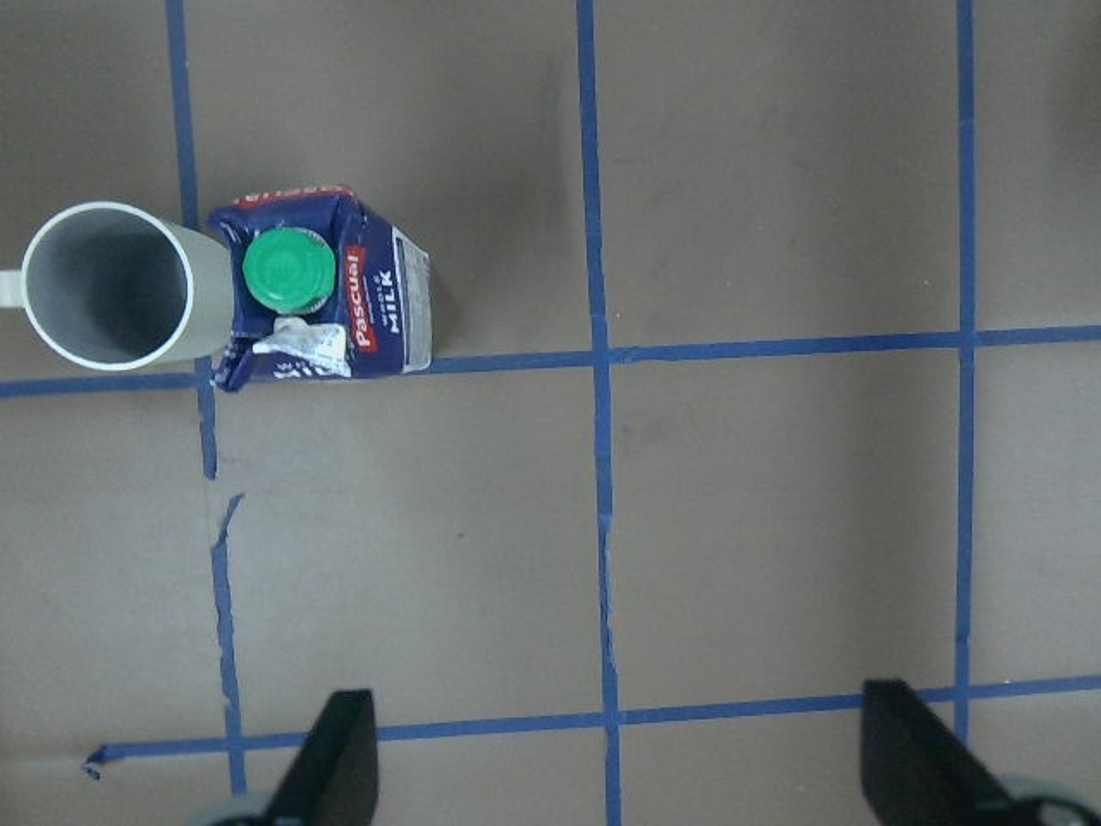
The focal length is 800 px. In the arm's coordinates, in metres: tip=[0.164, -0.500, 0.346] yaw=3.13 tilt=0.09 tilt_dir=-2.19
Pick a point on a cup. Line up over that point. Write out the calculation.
Cup: at (121, 288)
Where the gripper would land: (546, 483)
Gap right in the image ≈ -0.252 m
Gap up in the image ≈ 0.128 m
Image right, in the arm's axes = (cos(yaw), sin(yaw)) = (cos(3.13), sin(3.13)) = (-1.000, 0.012)
Image up, in the arm's axes = (-sin(yaw), cos(yaw)) = (-0.012, -1.000)
Move = gap right · image right + gap up · image up = -0.252 · (-1.000, 0.012) + 0.128 · (-0.012, -1.000) = (0.250, -0.131) m
Target = tip + move = (0.164, -0.500) + (0.250, -0.131) = (0.414, -0.631) m
Length of the move = √(0.250² + (-0.131)²) = 0.282 m
Lined up before moving (within 0.02 m)? 0.282 ≥ 0.02, so no
